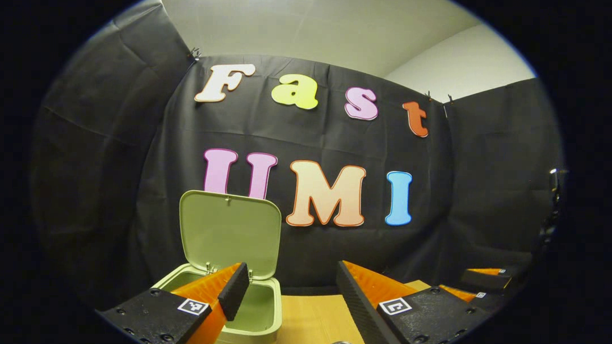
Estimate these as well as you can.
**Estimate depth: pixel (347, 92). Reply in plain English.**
Its depth is about 81.2 centimeters.

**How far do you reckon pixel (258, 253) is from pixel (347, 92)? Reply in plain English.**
They're about 87.5 centimeters apart.

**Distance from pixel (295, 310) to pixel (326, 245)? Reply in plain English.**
I'd say 33.3 centimeters.

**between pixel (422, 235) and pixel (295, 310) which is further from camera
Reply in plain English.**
Pixel (422, 235).

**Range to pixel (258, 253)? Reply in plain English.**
The depth is 28.0 centimeters.

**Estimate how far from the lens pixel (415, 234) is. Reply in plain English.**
I'd estimate 73.5 centimeters.

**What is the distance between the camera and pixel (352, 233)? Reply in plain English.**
The depth is 70.1 centimeters.

